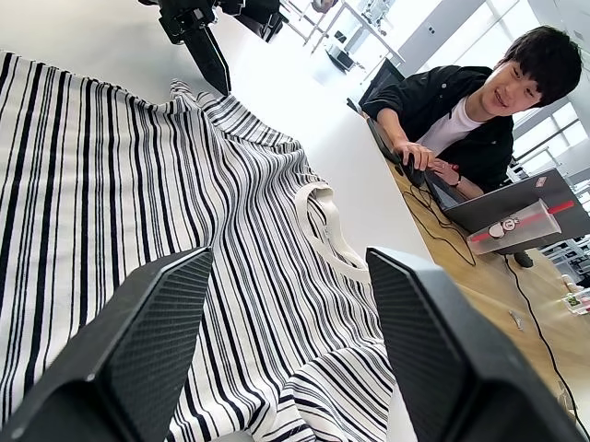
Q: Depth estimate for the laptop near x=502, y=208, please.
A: 68.9 cm
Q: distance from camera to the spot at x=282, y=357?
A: 20.9 cm
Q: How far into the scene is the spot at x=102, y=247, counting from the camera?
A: 18.0 cm
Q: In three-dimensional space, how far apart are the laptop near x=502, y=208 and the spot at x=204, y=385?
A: 78.8 cm
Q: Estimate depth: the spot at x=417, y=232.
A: 52.1 cm
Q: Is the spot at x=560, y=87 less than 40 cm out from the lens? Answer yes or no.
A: no
